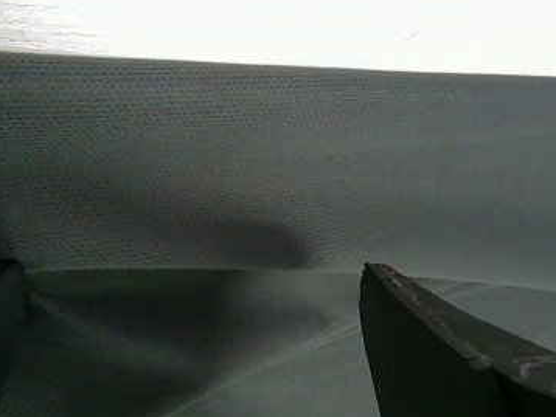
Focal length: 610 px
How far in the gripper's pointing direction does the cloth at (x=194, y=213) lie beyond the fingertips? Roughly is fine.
22mm
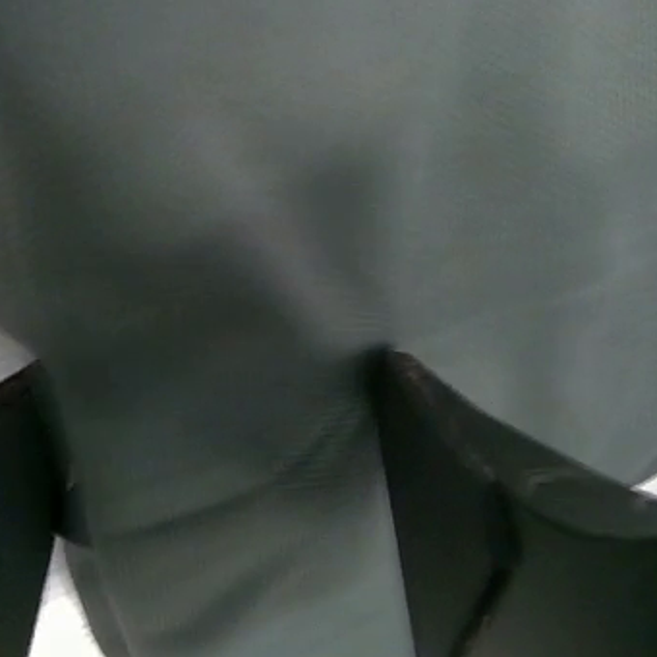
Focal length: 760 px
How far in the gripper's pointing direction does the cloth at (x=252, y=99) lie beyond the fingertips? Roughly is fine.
18mm
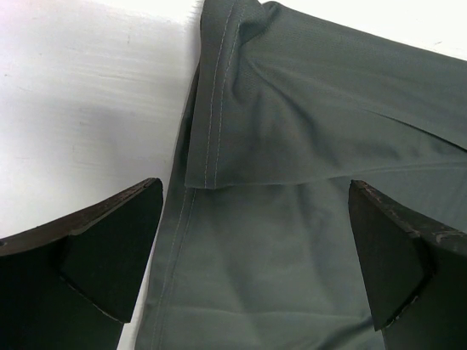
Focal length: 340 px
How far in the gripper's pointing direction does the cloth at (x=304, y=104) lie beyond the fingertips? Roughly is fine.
86mm
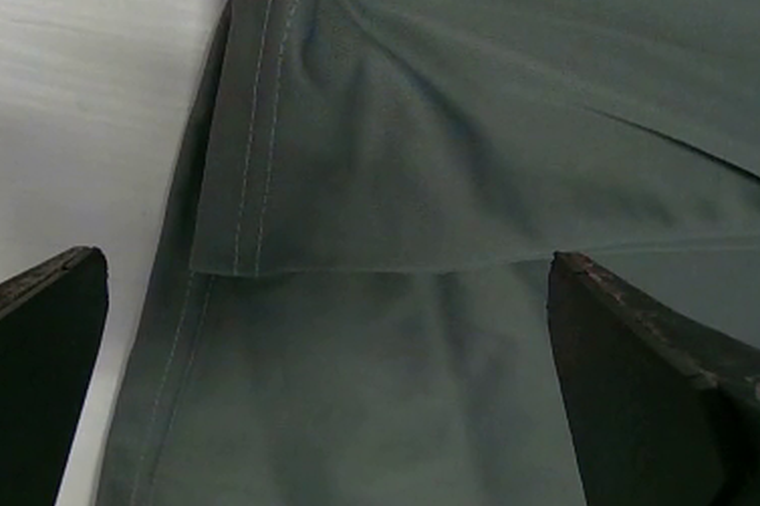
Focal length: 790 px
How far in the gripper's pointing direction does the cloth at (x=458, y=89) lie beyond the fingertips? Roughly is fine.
93mm
